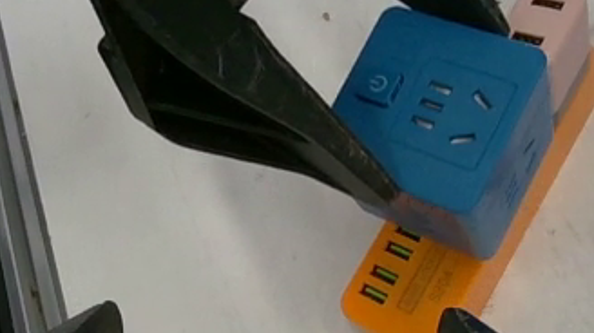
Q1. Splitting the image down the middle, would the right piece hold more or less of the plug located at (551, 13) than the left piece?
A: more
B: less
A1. A: more

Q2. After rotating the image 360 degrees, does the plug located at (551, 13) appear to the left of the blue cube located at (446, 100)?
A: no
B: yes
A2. A: no

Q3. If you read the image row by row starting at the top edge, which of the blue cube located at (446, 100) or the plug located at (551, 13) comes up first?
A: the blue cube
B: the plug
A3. B: the plug

